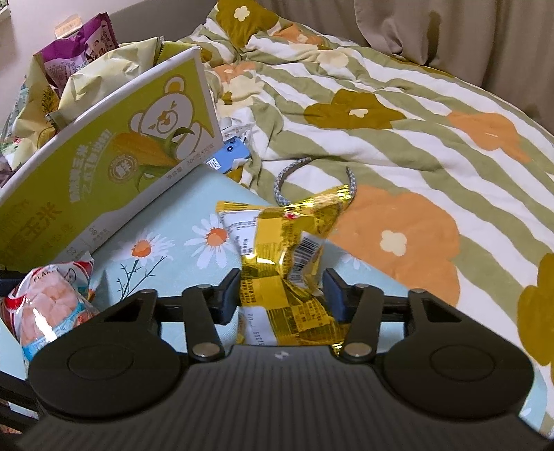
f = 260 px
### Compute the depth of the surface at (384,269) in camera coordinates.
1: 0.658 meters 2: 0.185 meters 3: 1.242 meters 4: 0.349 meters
4

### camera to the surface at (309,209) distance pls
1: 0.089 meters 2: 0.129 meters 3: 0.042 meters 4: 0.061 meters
2

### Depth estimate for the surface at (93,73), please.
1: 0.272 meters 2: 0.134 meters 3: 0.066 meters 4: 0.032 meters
2

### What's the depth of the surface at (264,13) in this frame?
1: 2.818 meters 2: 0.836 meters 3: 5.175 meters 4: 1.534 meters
2

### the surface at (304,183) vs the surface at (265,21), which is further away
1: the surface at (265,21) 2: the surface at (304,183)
1

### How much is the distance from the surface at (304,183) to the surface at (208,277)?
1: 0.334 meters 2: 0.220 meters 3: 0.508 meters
1

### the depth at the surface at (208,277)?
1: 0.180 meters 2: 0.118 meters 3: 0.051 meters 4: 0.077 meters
1

